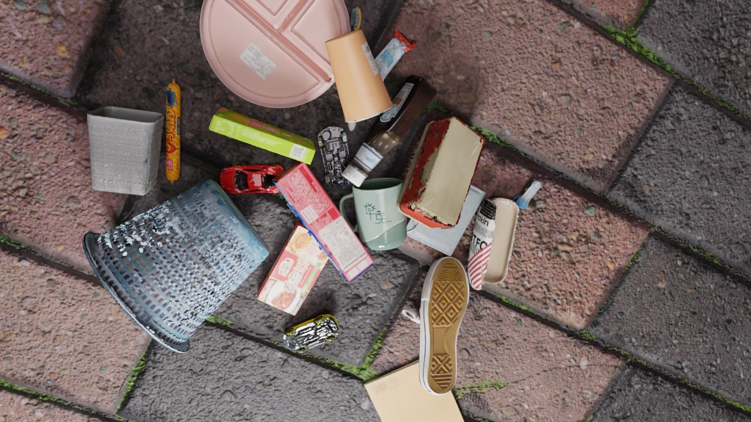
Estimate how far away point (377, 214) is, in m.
0.858
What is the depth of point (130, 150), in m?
0.762
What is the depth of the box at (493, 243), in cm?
94.8
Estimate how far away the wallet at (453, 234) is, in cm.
93.6
